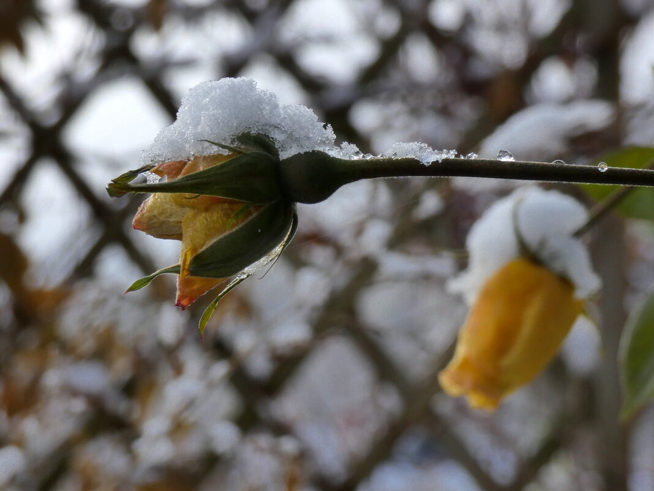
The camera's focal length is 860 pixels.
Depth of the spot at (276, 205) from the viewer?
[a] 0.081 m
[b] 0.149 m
[b] 0.149 m
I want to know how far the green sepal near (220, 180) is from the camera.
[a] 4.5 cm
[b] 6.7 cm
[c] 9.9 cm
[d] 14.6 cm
[d] 14.6 cm
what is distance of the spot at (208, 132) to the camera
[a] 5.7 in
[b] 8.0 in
[a] 5.7 in
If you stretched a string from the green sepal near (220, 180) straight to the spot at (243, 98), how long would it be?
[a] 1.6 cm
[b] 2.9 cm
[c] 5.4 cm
[a] 1.6 cm
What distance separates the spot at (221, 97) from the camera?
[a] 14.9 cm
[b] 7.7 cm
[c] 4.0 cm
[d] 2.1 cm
[a] 14.9 cm
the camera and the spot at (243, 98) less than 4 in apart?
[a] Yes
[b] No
[b] No
